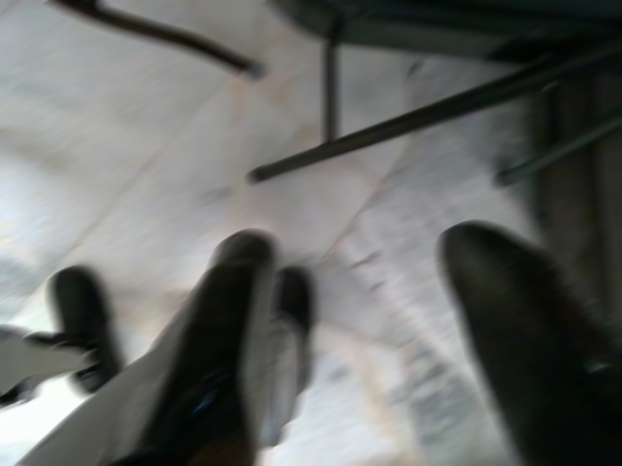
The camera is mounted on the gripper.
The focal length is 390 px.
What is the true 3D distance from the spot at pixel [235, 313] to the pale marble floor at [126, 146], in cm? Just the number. 64.1
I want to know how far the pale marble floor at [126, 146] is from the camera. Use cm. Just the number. 62.0
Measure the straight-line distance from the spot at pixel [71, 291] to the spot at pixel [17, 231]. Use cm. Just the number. 13.1
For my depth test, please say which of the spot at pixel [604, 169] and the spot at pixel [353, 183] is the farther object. spot at pixel [353, 183]
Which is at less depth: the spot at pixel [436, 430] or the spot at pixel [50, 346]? spot at pixel [50, 346]
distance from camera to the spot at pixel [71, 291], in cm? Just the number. 59.2
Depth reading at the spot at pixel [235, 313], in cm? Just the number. 6.5
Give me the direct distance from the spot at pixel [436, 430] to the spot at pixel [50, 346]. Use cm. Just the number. 60.7
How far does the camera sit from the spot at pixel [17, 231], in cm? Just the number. 60.5
